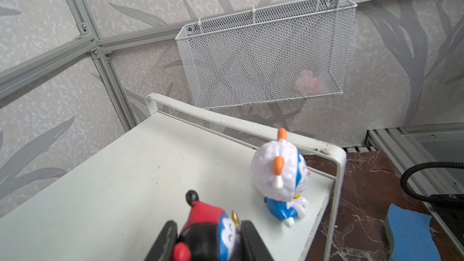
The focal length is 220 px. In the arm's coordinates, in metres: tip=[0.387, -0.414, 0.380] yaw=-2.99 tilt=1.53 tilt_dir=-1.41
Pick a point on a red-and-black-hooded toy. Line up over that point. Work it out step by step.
Red-and-black-hooded toy: at (207, 247)
Spot straight below the gripper: (208, 234)
Error right in the image ≈ 0.001 m
Error up in the image ≈ -0.011 m
Image right, in the arm's axes = (cos(yaw), sin(yaw)) = (cos(-2.99), sin(-2.99)) = (-0.989, -0.151)
Image up, in the arm's axes = (-sin(yaw), cos(yaw)) = (0.151, -0.989)
Move = error right * image right + error up * image up = 0.001 * (-0.989, -0.151) + (-0.011) * (0.151, -0.989) = (-0.003, 0.011) m
Goal = tip + move = (0.387, -0.414) + (-0.003, 0.011) = (0.384, -0.403) m
Distance to move = sqrt((-0.003)^2 + 0.011^2) = 0.011 m
Lined up already (within 0.02 m)? 0.011 < 0.02, so yes
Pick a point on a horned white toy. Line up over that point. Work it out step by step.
Horned white toy: at (280, 170)
Spot straight below the gripper: (208, 234)
Error right in the image ≈ 0.037 m
Error up in the image ≈ 0.017 m
Image right, in the arm's axes = (cos(yaw), sin(yaw)) = (cos(-2.99), sin(-2.99)) = (-0.989, -0.151)
Image up, in the arm's axes = (-sin(yaw), cos(yaw)) = (0.151, -0.989)
Move = error right * image right + error up * image up = 0.037 * (-0.989, -0.151) + 0.017 * (0.151, -0.989) = (-0.034, -0.022) m
Goal = tip + move = (0.387, -0.414) + (-0.034, -0.022) = (0.353, -0.436) m
Distance to move = sqrt((-0.034)^2 + (-0.022)^2) = 0.040 m
Lined up already (within 0.02 m)? 0.040 >= 0.02, so no
